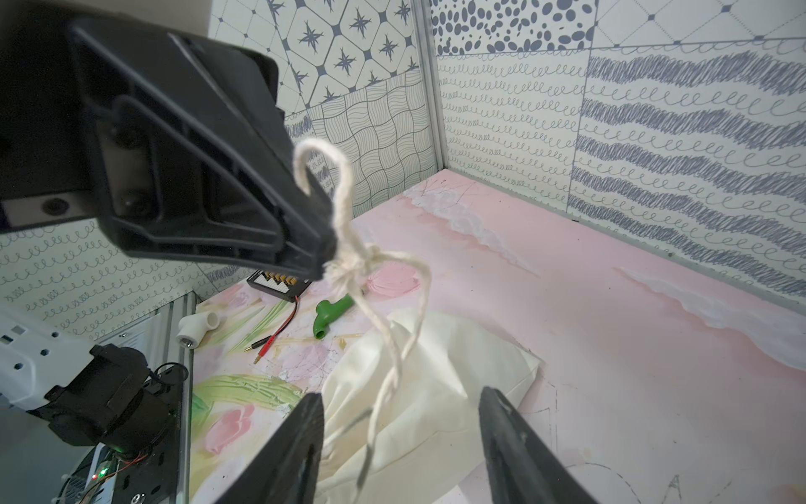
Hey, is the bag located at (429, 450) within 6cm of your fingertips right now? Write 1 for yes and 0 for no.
0

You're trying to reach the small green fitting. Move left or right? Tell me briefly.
It's left for the small green fitting.

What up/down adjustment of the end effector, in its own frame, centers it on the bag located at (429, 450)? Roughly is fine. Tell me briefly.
It's 14cm down in the gripper's frame.

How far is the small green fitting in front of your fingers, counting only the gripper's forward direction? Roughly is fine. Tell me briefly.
32cm along the approach axis.

